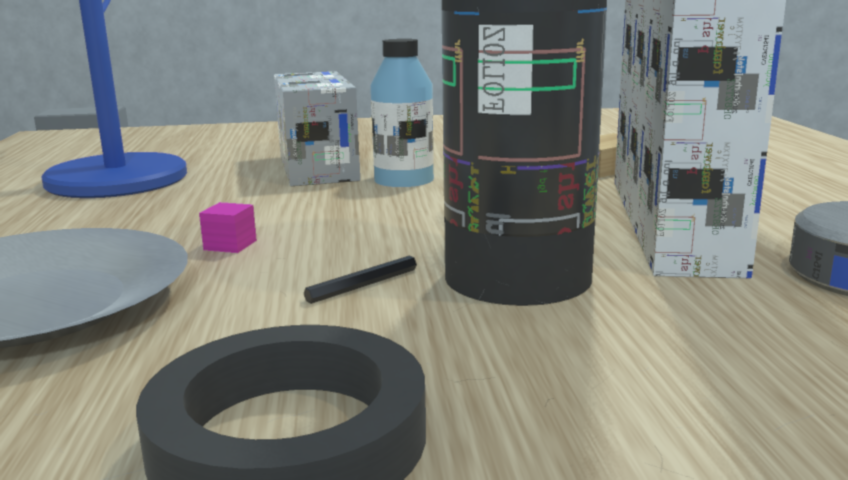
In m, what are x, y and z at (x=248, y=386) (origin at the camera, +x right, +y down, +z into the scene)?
(-0.076, 0.063, 0.340)

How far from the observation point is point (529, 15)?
0.38m

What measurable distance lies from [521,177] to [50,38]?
311.7 cm

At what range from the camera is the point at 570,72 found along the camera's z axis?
39.5 centimetres

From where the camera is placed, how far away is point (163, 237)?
0.50m

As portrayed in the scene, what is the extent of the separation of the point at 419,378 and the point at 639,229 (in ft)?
0.89

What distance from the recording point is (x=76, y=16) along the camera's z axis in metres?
3.00

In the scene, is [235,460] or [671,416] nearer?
[235,460]

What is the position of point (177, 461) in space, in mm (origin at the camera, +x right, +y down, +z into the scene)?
(-82, 74, 262)

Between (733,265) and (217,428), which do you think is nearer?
(217,428)

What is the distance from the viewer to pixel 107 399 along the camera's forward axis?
0.34 meters

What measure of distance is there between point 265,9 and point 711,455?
112.10 inches

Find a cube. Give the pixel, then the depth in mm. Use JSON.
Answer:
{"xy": [228, 227], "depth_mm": 518}

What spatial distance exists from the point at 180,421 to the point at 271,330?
77mm

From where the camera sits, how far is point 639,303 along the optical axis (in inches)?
16.97

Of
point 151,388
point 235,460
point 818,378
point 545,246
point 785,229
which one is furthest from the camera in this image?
point 785,229

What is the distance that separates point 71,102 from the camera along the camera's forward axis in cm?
311.3

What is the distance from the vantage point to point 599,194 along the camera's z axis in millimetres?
641
